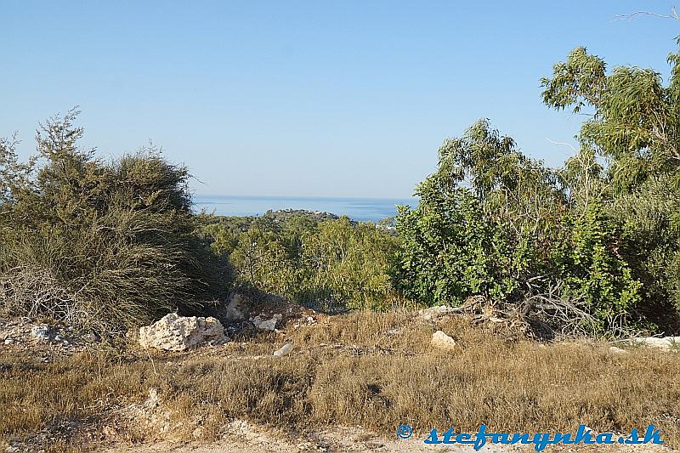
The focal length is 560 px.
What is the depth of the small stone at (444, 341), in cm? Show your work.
Edge pixels: (432, 335), (453, 348)
True span ≈ 36.8 cm
Span in pixels = √((453 - 432)² + (348 - 335)²) = 25 px
Distance = focal length × true span / span in pixels = 560 × 36.8 / 25 = 824.3 cm
